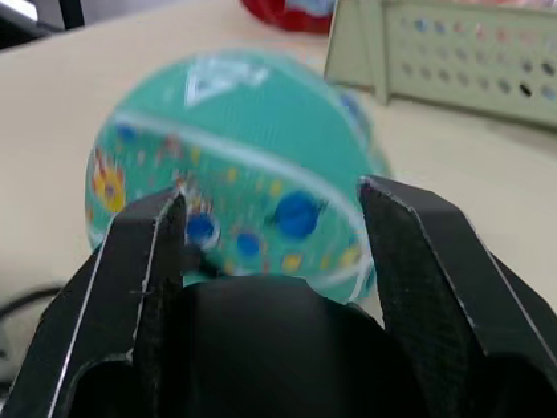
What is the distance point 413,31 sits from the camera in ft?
1.660

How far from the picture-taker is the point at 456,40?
49.2 centimetres

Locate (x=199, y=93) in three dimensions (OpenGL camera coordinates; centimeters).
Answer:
(-3.7, 5.5, -23.9)

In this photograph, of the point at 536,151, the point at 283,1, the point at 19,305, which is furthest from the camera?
the point at 283,1

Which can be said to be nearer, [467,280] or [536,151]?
[467,280]

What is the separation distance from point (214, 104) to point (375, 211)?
0.158 metres

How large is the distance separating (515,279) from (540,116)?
486 millimetres

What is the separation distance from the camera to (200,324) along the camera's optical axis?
7.5 cm

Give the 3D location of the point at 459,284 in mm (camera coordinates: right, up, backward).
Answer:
(22, -9, -65)

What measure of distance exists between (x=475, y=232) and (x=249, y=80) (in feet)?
0.611

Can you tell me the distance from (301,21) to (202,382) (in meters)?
0.697

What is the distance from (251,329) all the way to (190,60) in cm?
21.9

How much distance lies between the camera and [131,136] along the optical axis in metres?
0.246

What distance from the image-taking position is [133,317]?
0.195ft

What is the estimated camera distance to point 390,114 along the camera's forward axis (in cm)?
53.9

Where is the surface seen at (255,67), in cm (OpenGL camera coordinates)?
(-1.1, 7.0, -25.2)

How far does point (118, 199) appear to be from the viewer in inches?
9.84

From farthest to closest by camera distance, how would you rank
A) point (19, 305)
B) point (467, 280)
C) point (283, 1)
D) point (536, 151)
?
point (283, 1) → point (536, 151) → point (19, 305) → point (467, 280)

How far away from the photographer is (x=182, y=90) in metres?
0.243

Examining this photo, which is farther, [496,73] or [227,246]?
[496,73]

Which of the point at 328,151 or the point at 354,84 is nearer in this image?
the point at 328,151

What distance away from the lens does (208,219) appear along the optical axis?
0.232m
